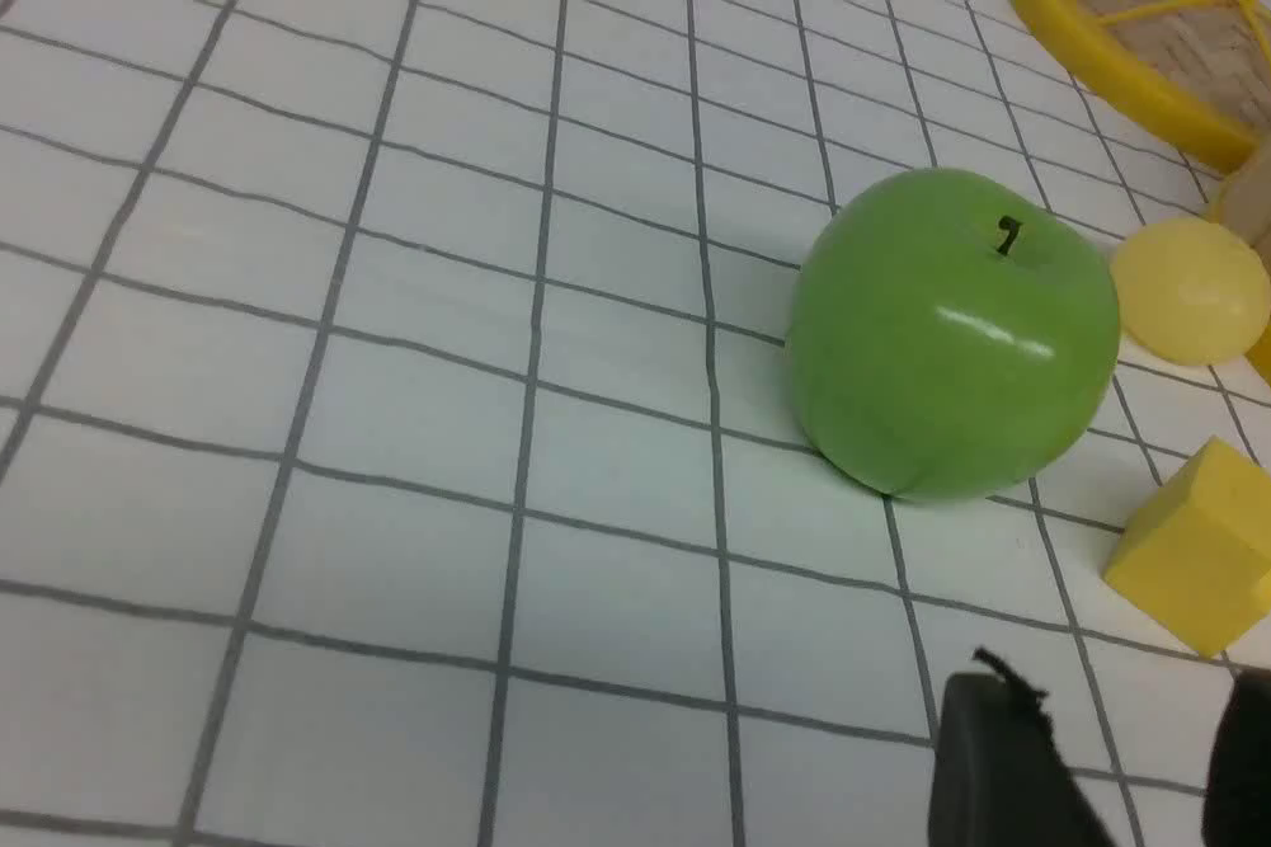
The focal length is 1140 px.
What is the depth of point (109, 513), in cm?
21.1
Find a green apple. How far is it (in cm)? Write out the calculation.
Pixel: (955, 332)
Edges: (801, 269), (1092, 414)
Size in the image = √((1092 − 801)² + (414 − 269)²) = 325 px
Physical size ≈ 7.5 cm
Distance = focal length × physical size ÷ size in the image = 1140 × 7.5 ÷ 325 = 26.3 cm
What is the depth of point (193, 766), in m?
0.19
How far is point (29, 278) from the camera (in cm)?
23.9
